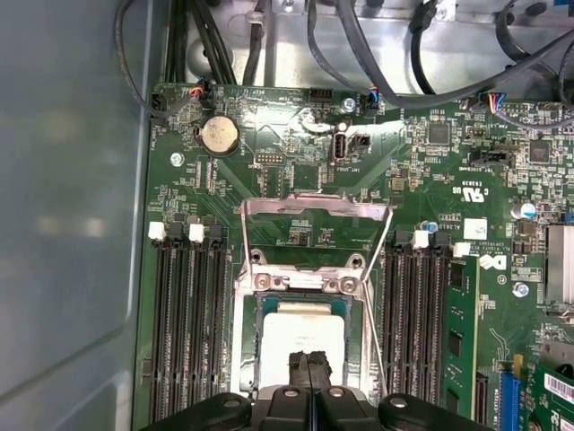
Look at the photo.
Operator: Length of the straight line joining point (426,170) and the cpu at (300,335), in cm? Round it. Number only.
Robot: 11
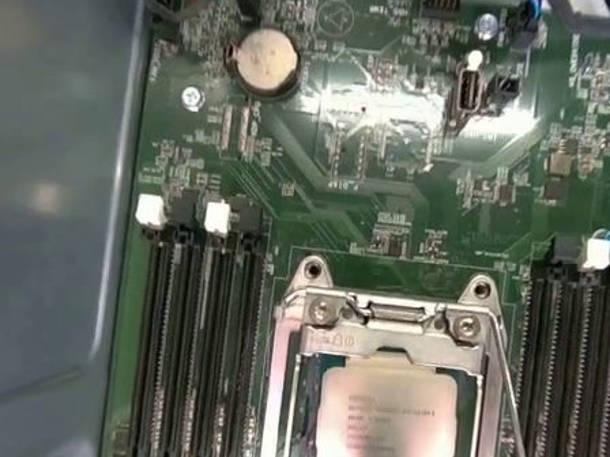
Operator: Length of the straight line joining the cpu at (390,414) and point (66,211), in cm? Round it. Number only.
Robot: 11
